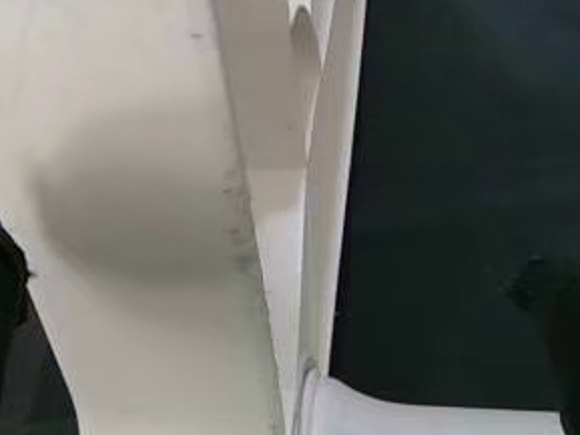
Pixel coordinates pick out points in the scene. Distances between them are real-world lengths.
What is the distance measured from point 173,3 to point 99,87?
0.047 feet

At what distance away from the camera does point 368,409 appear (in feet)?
0.564

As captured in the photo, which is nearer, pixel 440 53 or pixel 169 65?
pixel 169 65

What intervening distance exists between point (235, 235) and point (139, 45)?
0.029 m

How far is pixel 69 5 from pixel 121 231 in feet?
0.103

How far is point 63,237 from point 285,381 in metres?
0.067

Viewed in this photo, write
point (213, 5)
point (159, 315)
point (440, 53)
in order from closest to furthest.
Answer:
point (213, 5)
point (159, 315)
point (440, 53)

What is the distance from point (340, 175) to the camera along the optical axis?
26.6cm

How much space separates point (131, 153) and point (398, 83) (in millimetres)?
231

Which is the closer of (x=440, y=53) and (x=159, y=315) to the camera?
(x=159, y=315)

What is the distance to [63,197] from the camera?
10.5 cm

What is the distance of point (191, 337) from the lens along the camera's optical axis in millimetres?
125

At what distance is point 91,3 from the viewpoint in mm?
91

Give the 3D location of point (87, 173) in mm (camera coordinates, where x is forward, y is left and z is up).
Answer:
(103, 26, 6)

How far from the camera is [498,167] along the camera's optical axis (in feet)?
0.864

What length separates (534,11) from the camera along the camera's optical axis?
34.8cm

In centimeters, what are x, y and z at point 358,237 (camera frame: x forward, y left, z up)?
(24.8, -2.0, -0.6)

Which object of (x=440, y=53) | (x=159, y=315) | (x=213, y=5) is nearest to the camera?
(x=213, y=5)

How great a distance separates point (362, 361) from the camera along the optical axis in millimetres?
209

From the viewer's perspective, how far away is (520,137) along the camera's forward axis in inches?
10.80

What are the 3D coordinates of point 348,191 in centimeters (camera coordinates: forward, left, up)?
(26.8, -1.8, 0.9)
